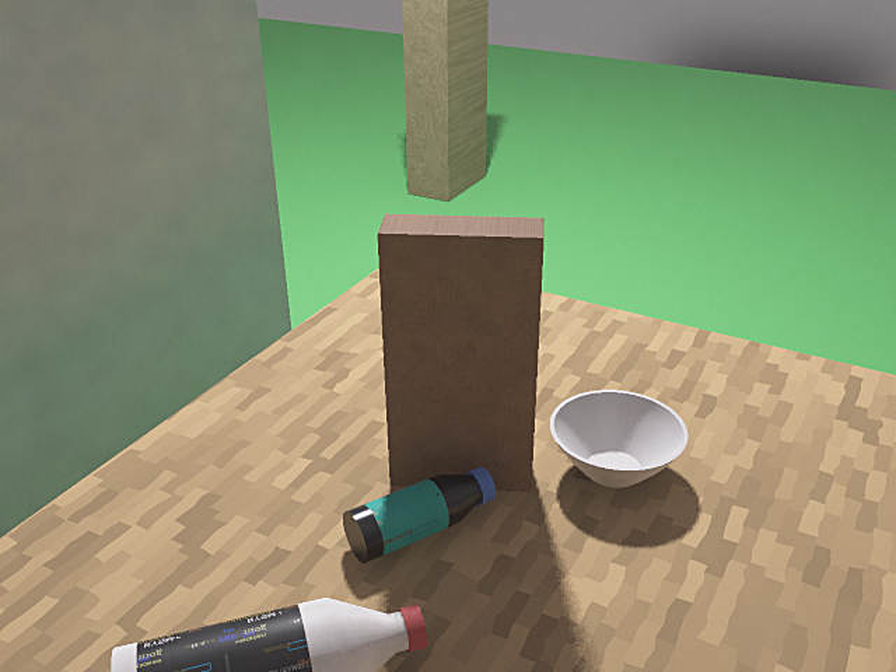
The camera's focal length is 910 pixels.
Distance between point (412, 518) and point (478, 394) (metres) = 0.117
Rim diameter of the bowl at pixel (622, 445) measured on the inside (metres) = 0.115
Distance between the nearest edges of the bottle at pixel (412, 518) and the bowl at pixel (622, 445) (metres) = 0.067
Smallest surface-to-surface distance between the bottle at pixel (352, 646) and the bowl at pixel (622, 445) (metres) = 0.206
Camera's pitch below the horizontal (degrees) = 30
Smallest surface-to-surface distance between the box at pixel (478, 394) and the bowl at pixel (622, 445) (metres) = 0.015
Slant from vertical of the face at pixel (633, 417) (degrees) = 36
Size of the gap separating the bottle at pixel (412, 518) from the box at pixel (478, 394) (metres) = 0.005
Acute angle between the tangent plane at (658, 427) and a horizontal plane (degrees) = 55
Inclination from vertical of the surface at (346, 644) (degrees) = 42
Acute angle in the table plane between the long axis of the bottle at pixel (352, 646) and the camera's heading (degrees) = 72
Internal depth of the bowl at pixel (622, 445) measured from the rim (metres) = 0.045
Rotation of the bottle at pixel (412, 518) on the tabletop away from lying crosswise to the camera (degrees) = 32
